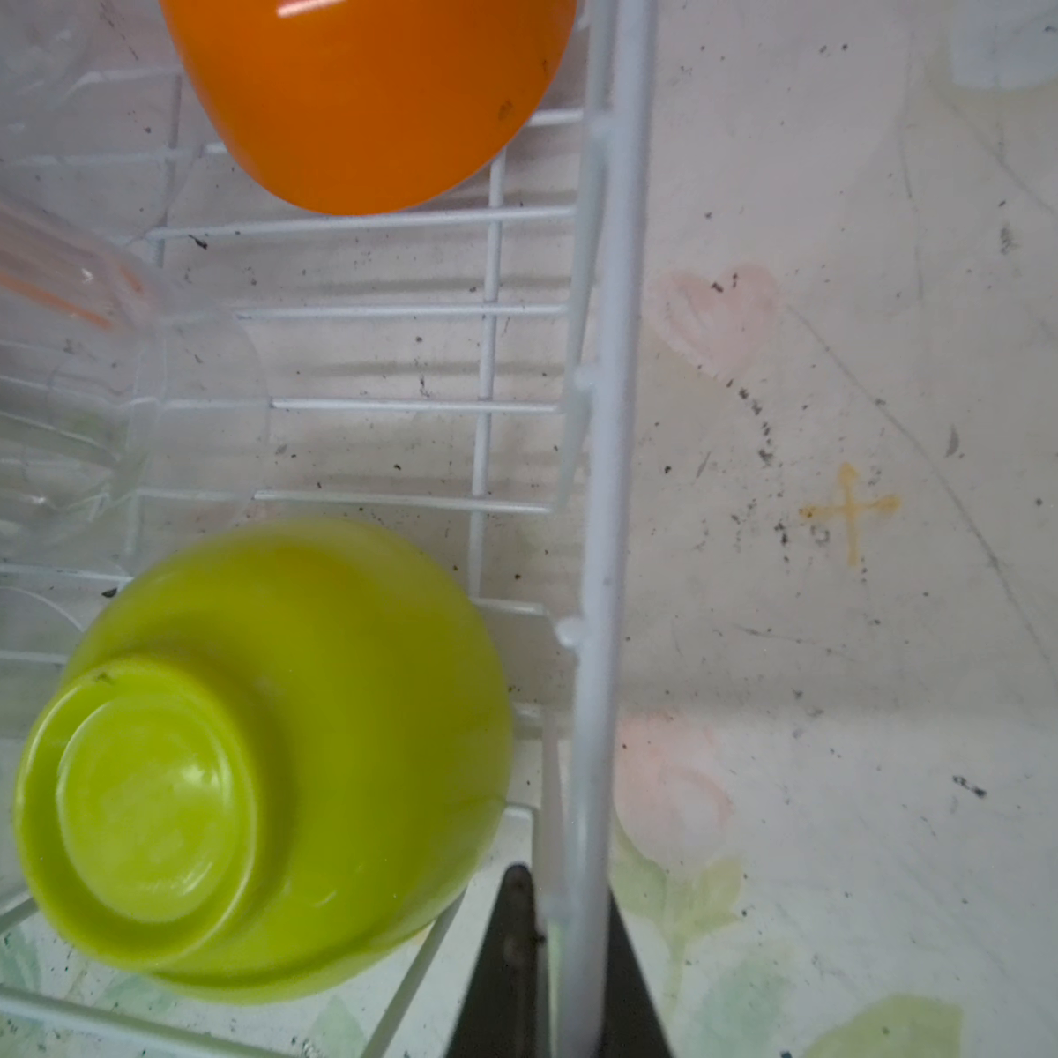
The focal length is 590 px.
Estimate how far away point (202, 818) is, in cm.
10.5
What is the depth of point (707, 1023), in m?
0.166
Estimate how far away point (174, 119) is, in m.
0.214
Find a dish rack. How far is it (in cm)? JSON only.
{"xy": [504, 391], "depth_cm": 18.7}
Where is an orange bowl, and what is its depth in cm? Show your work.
Position in the image: (363, 100)
Endpoints: (204, 107), (536, 107)
Apparent size = 536 - 204 = 332 px
Physical size ≈ 8.6 cm
Distance = focal length * physical size / apparent size = 590 * 8.6 / 332 = 15.3 cm
